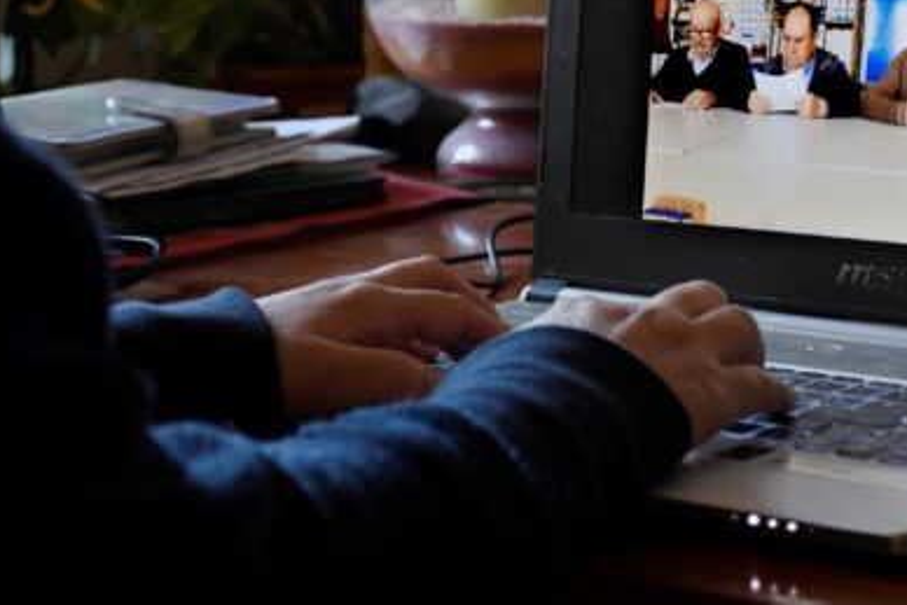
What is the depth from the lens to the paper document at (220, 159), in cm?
131.8
